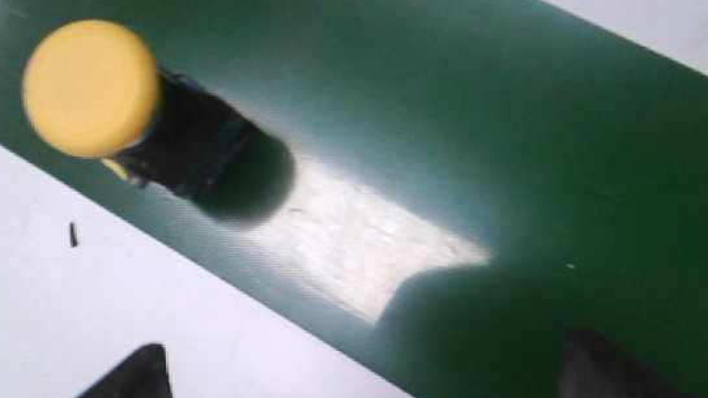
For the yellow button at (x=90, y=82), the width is 0.035 m.
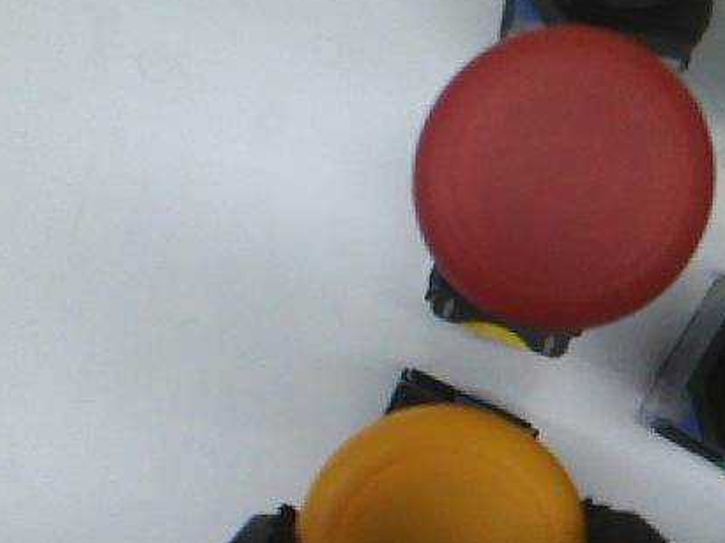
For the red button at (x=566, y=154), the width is 0.038 m.
